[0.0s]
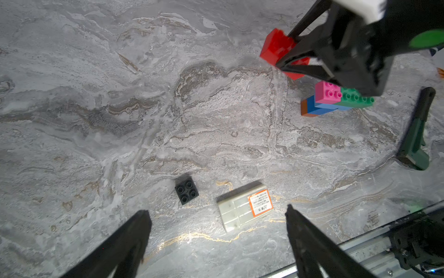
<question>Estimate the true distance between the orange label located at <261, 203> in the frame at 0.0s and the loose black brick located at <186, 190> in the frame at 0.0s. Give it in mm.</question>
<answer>About 137 mm</answer>
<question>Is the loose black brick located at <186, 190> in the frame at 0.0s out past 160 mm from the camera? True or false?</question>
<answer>True</answer>
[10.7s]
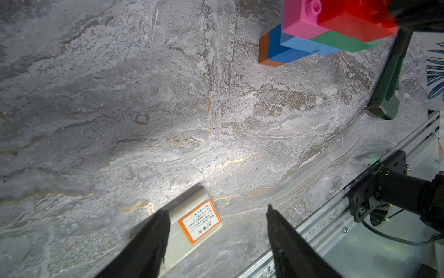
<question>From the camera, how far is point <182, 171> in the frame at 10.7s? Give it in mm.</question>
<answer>About 186 mm</answer>
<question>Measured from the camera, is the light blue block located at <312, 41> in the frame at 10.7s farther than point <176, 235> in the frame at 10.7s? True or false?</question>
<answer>False</answer>
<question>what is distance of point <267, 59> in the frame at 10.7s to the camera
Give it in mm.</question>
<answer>About 193 mm</answer>
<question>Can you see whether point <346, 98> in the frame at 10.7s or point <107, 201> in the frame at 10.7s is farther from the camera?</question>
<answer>Point <346, 98> in the frame at 10.7s</answer>
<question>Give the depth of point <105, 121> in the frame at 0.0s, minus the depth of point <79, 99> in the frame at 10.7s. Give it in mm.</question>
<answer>132 mm</answer>
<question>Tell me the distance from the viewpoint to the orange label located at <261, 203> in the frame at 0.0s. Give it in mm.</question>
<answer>About 283 mm</answer>
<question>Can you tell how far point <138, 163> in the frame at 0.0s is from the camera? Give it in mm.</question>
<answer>About 275 mm</answer>
